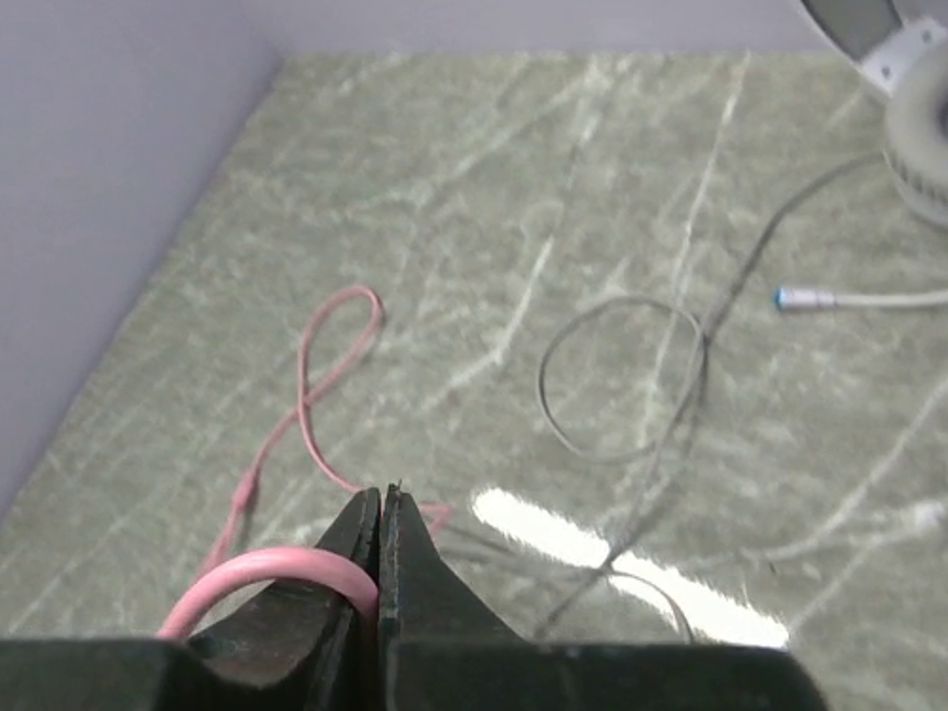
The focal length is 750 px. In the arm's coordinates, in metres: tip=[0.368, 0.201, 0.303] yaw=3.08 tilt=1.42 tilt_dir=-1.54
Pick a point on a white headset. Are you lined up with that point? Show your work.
White headset: pixel (935, 76)
Where the gripper would land, going straight down: (720, 701)
Offset right in the image ≈ 0.173 m
Offset up in the image ≈ 0.275 m
Image right, in the arm's axes = (cos(yaw), sin(yaw)) = (cos(3.08), sin(3.08)) = (-0.998, 0.062)
Image up, in the arm's axes = (-sin(yaw), cos(yaw)) = (-0.062, -0.998)
Move = offset right × image right + offset up × image up = 0.173 × (-0.998, 0.062) + 0.275 × (-0.062, -0.998) = (-0.190, -0.264) m
Goal = tip + move = (0.368, 0.201) + (-0.190, -0.264) = (0.178, -0.063) m
Length of the move = √((-0.190)² + (-0.264)²) = 0.325 m
Lined up (within 0.02 m)? 0.325 ≥ 0.02, so no
